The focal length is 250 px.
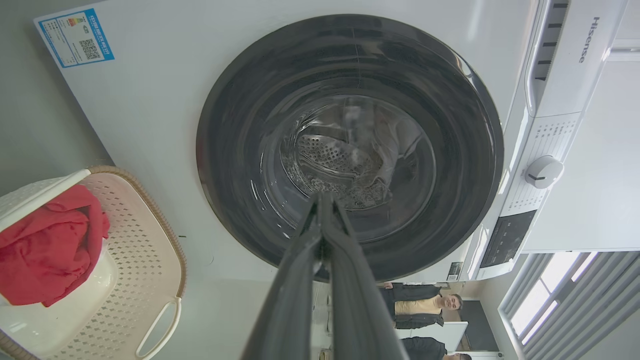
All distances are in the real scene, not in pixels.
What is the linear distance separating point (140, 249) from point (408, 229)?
492 millimetres

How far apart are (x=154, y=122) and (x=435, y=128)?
43.0 cm

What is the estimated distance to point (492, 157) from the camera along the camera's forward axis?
32.4 cm

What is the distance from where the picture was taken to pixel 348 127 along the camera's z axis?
0.399 meters

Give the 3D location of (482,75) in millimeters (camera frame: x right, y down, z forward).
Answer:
(198, -143, 293)

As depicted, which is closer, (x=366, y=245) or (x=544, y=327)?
(x=366, y=245)

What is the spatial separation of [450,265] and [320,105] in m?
0.444

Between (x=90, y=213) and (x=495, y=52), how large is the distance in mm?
578

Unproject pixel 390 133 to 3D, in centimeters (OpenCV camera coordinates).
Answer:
(10.9, -9.0, 38.4)

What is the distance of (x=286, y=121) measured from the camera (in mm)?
379

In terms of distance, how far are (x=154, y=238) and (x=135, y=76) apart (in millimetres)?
264

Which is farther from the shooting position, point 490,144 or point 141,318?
point 141,318

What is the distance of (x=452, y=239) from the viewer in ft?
1.362

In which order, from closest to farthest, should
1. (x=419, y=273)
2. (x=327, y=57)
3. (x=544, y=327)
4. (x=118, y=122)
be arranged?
(x=327, y=57) < (x=118, y=122) < (x=419, y=273) < (x=544, y=327)

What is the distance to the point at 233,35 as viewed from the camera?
0.994ft

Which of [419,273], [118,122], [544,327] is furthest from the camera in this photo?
[544,327]

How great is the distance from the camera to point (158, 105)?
363 millimetres

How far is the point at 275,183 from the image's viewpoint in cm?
44.5

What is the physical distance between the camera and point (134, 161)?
42.4 centimetres

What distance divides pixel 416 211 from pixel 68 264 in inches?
20.78

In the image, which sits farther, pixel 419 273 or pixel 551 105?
pixel 419 273

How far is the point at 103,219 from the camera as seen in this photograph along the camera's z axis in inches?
14.77

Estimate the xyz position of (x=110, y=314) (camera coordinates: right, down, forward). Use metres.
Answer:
(-0.395, 0.232, 0.430)
